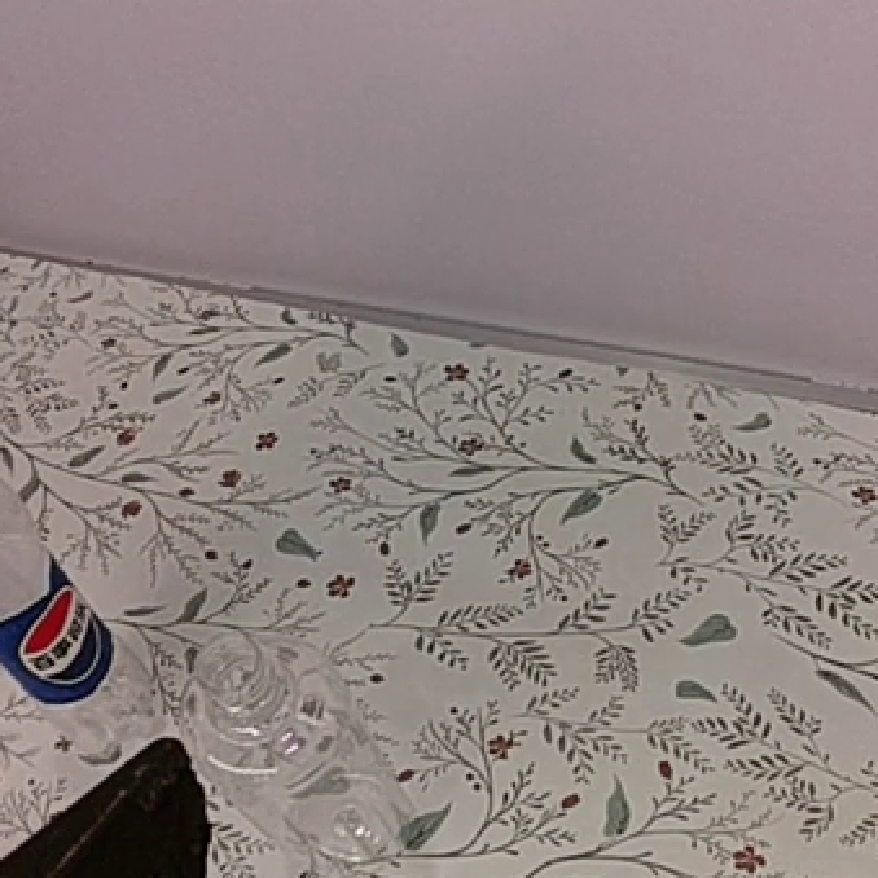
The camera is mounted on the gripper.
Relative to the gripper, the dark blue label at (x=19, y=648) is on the left.
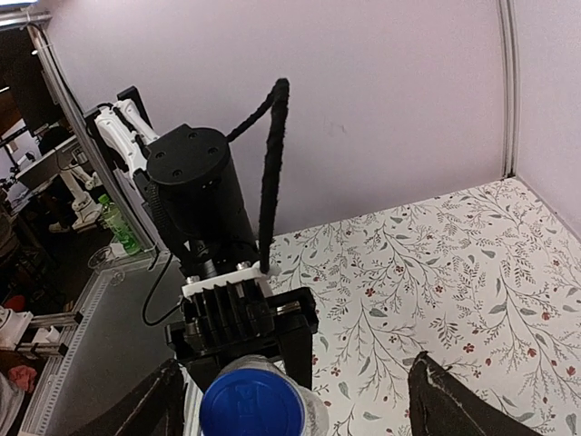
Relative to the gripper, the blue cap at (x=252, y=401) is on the left.
